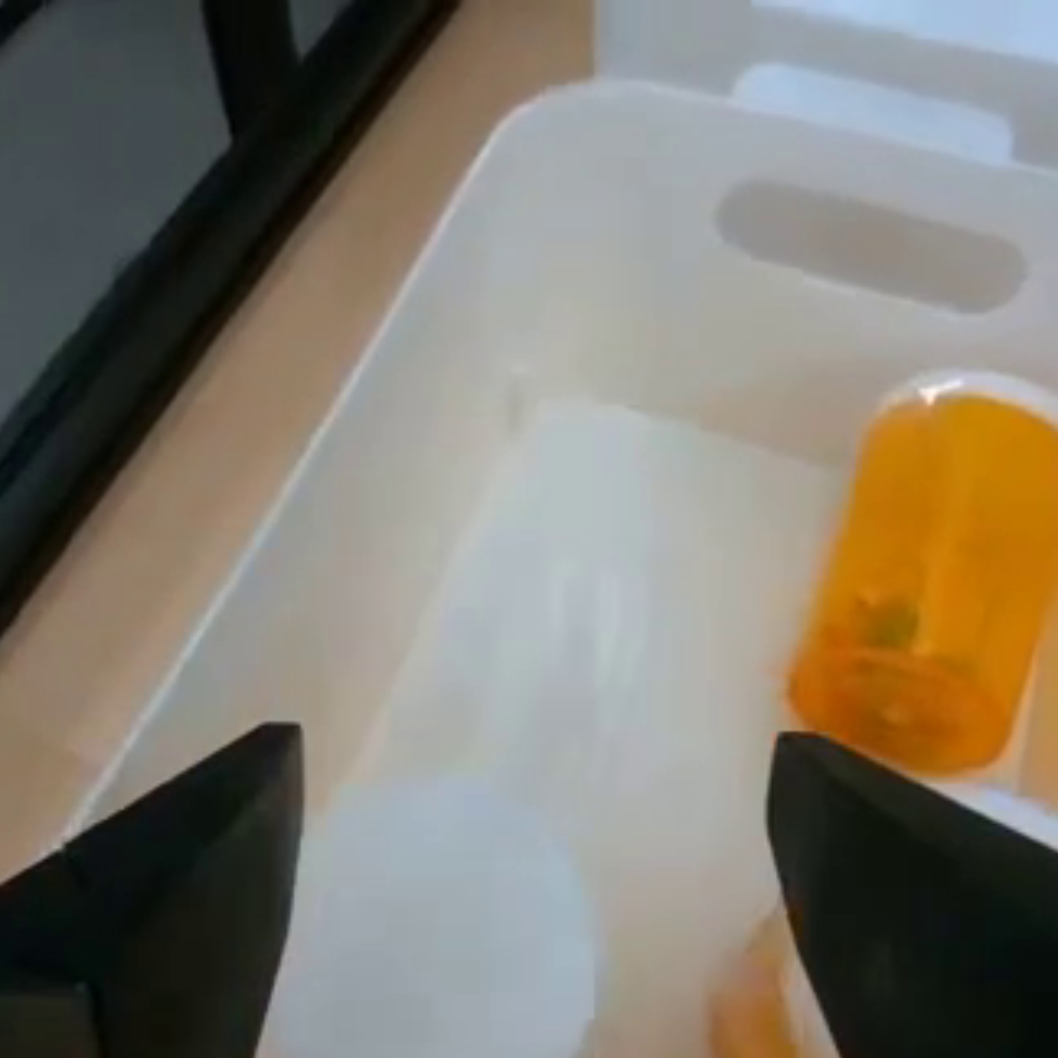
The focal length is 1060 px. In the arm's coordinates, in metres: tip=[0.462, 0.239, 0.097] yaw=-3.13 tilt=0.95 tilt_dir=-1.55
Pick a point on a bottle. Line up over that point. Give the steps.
Bottle: at (971, 478)
Where the gripper would land: (533, 884)
Gap right in the picture ≈ 0.085 m
Gap up in the picture ≈ 0.081 m
Picture right, in the arm's axes = (cos(yaw), sin(yaw)) = (cos(-3.13), sin(-3.13)) = (-1.000, -0.012)
Picture up, in the arm's axes = (-sin(yaw), cos(yaw)) = (0.012, -1.000)
Move = gap right * picture right + gap up * picture up = 0.085 * (-1.000, -0.012) + 0.081 * (0.012, -1.000) = (-0.084, -0.082) m
New position = tip + move = (0.462, 0.239) + (-0.084, -0.082) = (0.378, 0.157) m
Distance to move = sqrt((-0.084)^2 + (-0.082)^2) = 0.117 m
Lined up before moving (within 0.02 m)? 0.117 >= 0.02, so no
